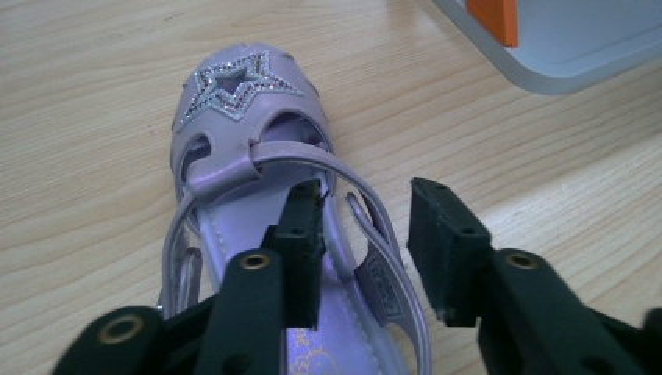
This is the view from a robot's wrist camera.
Between the surface at (49, 344) and the surface at (363, 317), the distance is 12.8 cm.
The direct distance between the surface at (345, 258) and the surface at (347, 305) works out to 2.1 cm.
The surface at (394, 207) has a depth from the camera of 15.5 cm.
